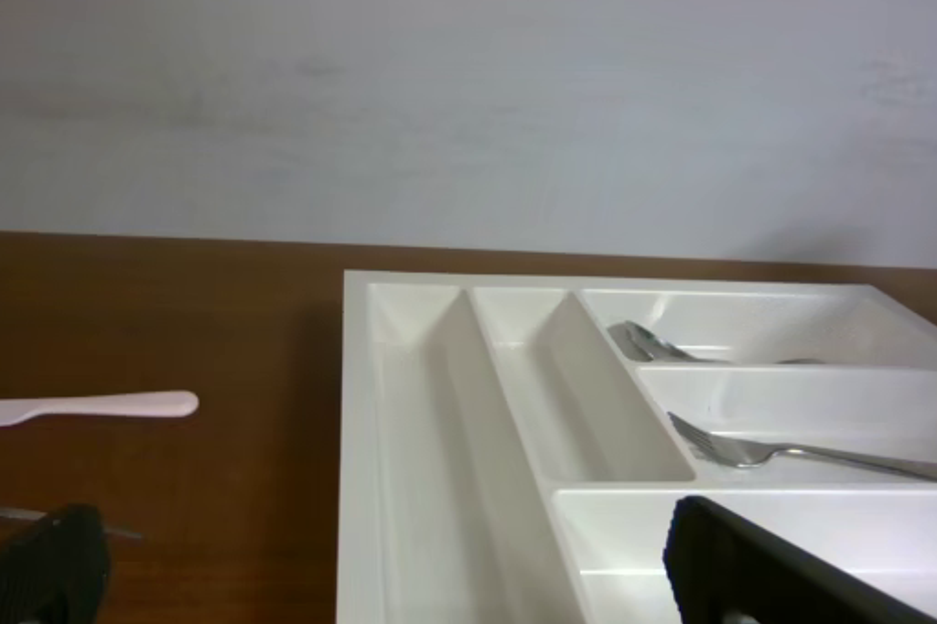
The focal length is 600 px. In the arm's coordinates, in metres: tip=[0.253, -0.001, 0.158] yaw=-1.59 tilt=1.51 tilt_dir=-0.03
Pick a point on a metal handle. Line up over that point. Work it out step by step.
Metal handle: at (912, 467)
Where the gripper would land: below the image
Offset right in the image ≈ 0.339 m
Offset up in the image ≈ 0.209 m
Image right, in the arm's axes = (cos(yaw), sin(yaw)) = (cos(-1.59), sin(-1.59)) = (-0.019, -1.000)
Image up, in the arm's axes = (-sin(yaw), cos(yaw)) = (1.000, -0.019)
Move = offset right · image right + offset up · image up = 0.339 · (-0.019, -1.000) + 0.209 · (1.000, -0.019) = (0.203, -0.343) m
Goal = tip + move = (0.253, -0.001) + (0.203, -0.343) = (0.456, -0.344) m
Length of the move = √(0.203² + (-0.343)²) = 0.399 m
Lined up before moving (within 0.02 m)? 0.399 ≥ 0.02, so no
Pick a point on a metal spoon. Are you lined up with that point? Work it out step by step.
Metal spoon: at (656, 346)
Where the gripper would land: below the image
Offset right in the image ≈ 0.213 m
Offset up in the image ≈ 0.316 m
Image right, in the arm's axes = (cos(yaw), sin(yaw)) = (cos(-1.59), sin(-1.59)) = (-0.019, -1.000)
Image up, in the arm's axes = (-sin(yaw), cos(yaw)) = (1.000, -0.019)
Move = offset right · image right + offset up · image up = 0.213 · (-0.019, -1.000) + 0.316 · (1.000, -0.019) = (0.312, -0.219) m
Goal = tip + move = (0.253, -0.001) + (0.312, -0.219) = (0.565, -0.220) m
Length of the move = √(0.312² + (-0.219)²) = 0.381 m
Lined up (within 0.02 m)? 0.381 ≥ 0.02, so no
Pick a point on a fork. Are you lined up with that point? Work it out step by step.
Fork: at (732, 451)
Where the gripper would land: below the image
Offset right in the image ≈ 0.226 m
Offset up in the image ≈ 0.214 m
Image right, in the arm's axes = (cos(yaw), sin(yaw)) = (cos(-1.59), sin(-1.59)) = (-0.019, -1.000)
Image up, in the arm's axes = (-sin(yaw), cos(yaw)) = (1.000, -0.019)
Move = offset right · image right + offset up · image up = 0.226 · (-0.019, -1.000) + 0.214 · (1.000, -0.019) = (0.210, -0.230) m
Goal = tip + move = (0.253, -0.001) + (0.210, -0.230) = (0.463, -0.231) m
Length of the move = √(0.210² + (-0.230)²) = 0.311 m
Lined up (within 0.02 m)? 0.311 ≥ 0.02, so no
